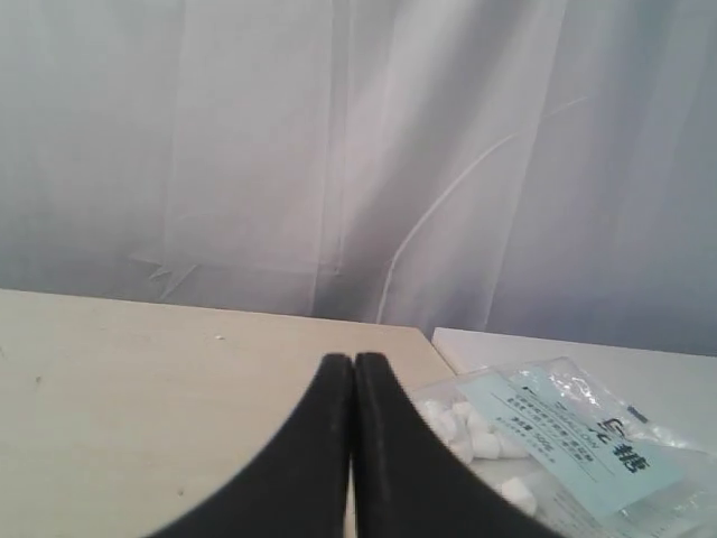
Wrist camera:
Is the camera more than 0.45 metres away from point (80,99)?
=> yes
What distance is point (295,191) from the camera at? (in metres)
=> 0.80 metres
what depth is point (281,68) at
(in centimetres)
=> 73 centimetres
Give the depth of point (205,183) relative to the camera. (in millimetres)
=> 762 millimetres
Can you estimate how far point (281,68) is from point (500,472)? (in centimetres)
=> 54 centimetres
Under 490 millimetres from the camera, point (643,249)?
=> no
